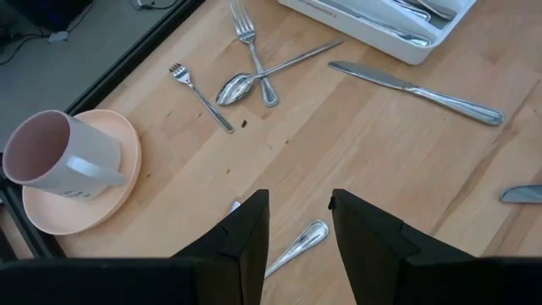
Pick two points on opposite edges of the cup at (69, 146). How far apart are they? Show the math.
True span ≈ 9.4 cm
Edges: (56, 194), (77, 120)
Apparent span = √((77 - 56)² + (194 - 120)²) = 77 px
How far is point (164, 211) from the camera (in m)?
0.36
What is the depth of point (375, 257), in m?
0.07
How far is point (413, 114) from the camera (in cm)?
33.5
